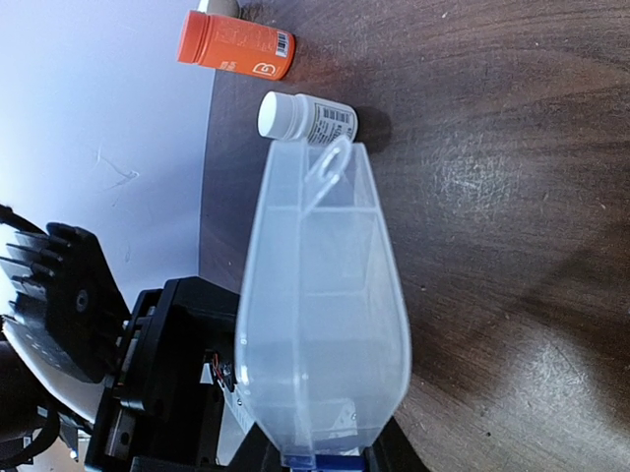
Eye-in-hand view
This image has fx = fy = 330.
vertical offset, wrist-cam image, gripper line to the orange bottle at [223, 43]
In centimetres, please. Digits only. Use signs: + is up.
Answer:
13.9
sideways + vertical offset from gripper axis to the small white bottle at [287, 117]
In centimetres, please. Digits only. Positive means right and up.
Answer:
-2.1, 7.4
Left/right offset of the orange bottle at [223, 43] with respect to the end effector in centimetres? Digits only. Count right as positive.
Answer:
-8.8
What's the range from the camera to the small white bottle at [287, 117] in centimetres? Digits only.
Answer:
18.7
